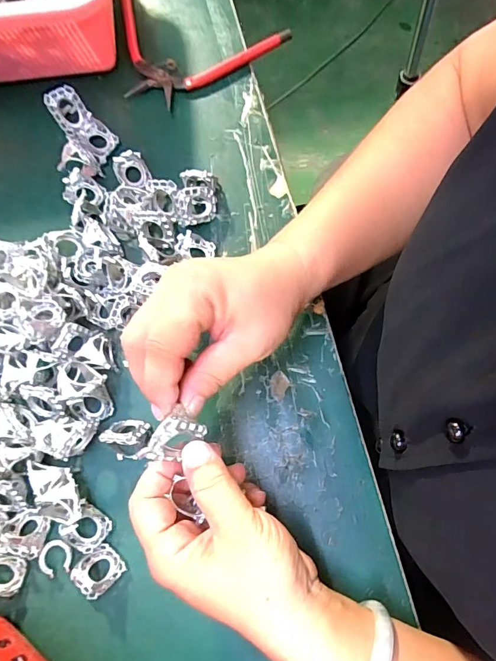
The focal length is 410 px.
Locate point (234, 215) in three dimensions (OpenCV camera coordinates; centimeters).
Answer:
(-0.6, -8.9, 36.1)

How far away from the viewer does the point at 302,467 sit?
0.28m

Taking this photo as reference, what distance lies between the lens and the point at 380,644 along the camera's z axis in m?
0.18

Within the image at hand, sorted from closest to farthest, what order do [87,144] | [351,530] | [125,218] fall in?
[351,530], [125,218], [87,144]

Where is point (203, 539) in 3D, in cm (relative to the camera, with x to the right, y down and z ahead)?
(-2.2, 11.1, 21.0)

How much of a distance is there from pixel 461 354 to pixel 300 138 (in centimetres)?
126.5

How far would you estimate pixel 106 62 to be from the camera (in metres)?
0.41

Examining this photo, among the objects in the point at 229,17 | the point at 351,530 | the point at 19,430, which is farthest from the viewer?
the point at 229,17

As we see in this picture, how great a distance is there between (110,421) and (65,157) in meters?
0.21

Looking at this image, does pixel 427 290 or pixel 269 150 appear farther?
pixel 269 150

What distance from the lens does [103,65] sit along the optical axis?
41.4cm

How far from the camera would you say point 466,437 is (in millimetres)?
162

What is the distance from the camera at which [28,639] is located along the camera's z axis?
26.6 cm

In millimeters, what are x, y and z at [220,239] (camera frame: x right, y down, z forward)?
(-18, -69, 356)

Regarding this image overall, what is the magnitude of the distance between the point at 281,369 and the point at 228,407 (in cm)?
4.8

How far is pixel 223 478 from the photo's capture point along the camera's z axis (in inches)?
8.26

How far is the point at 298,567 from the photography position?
19.7 cm

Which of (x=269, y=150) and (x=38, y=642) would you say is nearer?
(x=38, y=642)

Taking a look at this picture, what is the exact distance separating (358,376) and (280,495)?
0.12 metres

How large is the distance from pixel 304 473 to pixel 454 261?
0.17 meters

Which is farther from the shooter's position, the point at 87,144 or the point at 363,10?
the point at 363,10

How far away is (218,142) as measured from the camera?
38.9 cm

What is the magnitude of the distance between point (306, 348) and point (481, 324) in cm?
15.8
